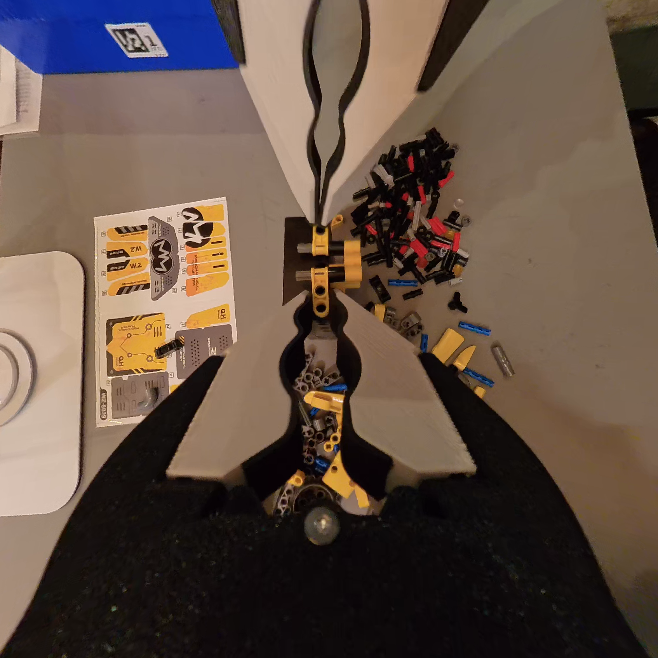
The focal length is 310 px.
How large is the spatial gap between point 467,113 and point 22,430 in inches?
18.78

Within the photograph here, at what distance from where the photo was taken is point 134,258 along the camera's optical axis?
0.927ft

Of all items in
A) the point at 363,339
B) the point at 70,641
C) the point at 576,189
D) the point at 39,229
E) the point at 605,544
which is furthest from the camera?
the point at 39,229

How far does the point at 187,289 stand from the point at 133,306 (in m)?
0.052

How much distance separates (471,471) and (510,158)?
0.976 feet

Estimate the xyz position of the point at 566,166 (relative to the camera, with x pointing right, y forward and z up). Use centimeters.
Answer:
(19.9, 26.6, 13.7)

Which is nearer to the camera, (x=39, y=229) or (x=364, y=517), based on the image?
(x=364, y=517)

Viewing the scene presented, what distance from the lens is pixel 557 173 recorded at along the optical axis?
0.265 meters

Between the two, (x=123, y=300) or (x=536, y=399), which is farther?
(x=123, y=300)

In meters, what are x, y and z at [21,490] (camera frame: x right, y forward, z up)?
(-0.259, 0.260, -0.136)

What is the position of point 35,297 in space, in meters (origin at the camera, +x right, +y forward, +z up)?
(-0.269, 0.281, 0.028)

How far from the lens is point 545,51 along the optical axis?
27.9 cm

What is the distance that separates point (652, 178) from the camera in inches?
10.89

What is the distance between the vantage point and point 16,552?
0.843ft

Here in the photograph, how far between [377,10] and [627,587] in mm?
362

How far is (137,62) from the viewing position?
0.296 meters

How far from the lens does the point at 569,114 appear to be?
0.888 ft

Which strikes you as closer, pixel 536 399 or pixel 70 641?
pixel 70 641

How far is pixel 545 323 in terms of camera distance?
252mm

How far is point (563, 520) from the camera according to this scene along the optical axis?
2.27 inches

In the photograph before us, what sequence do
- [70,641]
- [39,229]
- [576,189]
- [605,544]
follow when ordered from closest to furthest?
[70,641] < [605,544] < [576,189] < [39,229]

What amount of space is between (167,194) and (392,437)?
1.025 feet

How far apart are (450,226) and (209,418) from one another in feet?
0.829
